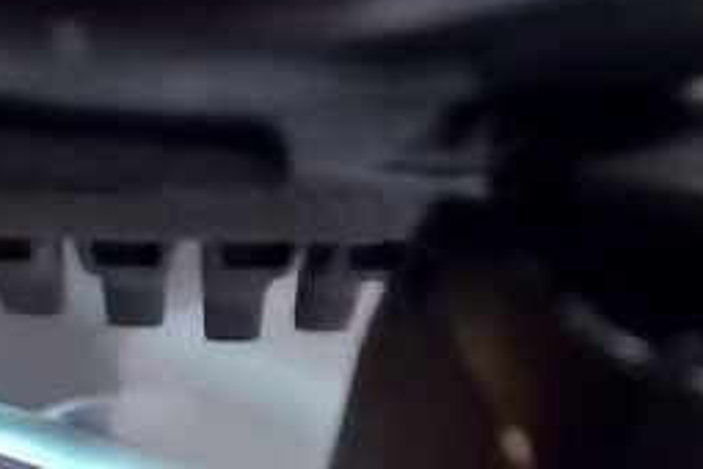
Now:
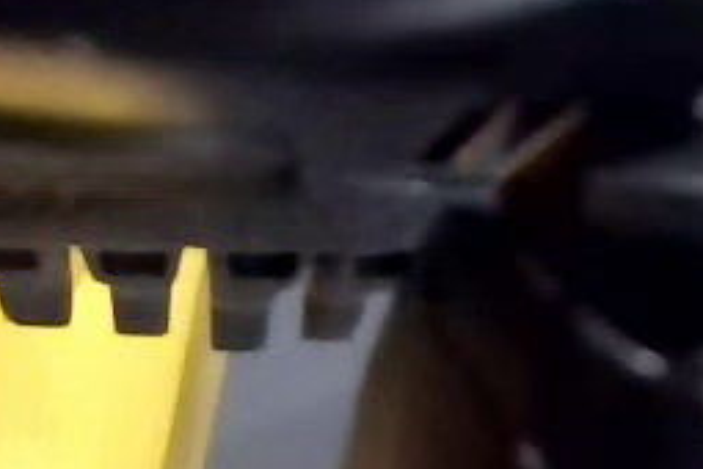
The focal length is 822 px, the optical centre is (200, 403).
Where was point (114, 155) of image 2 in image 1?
on the gripper
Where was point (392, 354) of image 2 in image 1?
on the gripper
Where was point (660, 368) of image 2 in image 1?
on the gripper
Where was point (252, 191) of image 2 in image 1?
on the gripper
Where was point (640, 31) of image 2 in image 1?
on the gripper
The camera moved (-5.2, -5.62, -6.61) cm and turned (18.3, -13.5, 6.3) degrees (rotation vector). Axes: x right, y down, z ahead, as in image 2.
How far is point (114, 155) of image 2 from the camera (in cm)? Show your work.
Match in image 1: it moves with the camera, so can't triangulate
Depth ≈ 5.6 cm
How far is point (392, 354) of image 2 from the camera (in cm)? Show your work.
Match in image 1: it moves with the camera, so can't triangulate
Depth ≈ 6.6 cm
